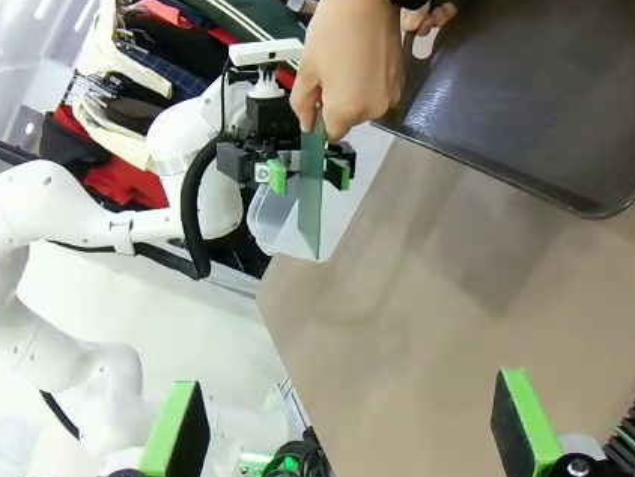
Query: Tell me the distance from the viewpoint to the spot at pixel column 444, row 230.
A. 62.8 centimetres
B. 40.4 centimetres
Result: A
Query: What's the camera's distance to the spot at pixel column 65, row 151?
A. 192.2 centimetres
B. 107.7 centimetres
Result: A
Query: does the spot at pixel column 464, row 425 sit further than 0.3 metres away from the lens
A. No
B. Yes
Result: B
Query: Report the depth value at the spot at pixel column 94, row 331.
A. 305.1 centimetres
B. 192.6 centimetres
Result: B
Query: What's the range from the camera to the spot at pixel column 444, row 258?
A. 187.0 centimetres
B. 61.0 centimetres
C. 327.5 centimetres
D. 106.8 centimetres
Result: B
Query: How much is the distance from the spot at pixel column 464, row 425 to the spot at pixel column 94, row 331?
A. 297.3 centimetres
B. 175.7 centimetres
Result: B
